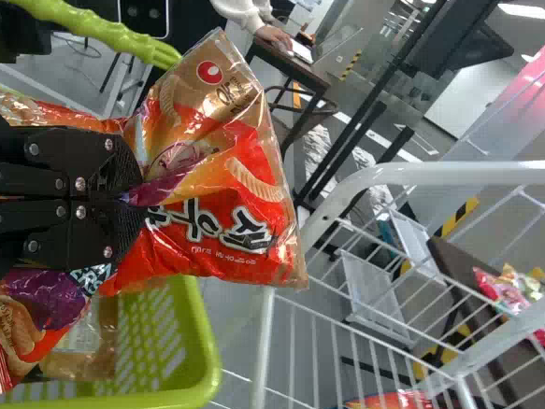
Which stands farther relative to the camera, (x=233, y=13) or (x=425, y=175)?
(x=233, y=13)

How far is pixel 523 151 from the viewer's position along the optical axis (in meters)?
1.786

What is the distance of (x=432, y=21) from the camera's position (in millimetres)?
1762

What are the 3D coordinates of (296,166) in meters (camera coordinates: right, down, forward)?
(0.206, -0.324, 3.142)

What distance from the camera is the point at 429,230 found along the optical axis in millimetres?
2277

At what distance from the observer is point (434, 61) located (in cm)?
178.2

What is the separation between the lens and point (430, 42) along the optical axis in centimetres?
175.5

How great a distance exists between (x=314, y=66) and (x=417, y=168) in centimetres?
128.5

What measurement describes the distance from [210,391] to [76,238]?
0.477 feet

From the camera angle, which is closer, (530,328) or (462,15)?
(530,328)

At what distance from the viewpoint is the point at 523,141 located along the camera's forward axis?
1773 millimetres

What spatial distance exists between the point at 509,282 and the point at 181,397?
125.6cm

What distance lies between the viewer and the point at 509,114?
1948 mm

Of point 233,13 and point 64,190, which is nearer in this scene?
point 64,190

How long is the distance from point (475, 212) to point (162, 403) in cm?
209.6

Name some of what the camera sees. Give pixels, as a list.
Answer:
- crinkled bag (236, 199)

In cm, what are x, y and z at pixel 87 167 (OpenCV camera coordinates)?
(-6.8, -1.4, 13.3)

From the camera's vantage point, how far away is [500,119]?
1.980 metres
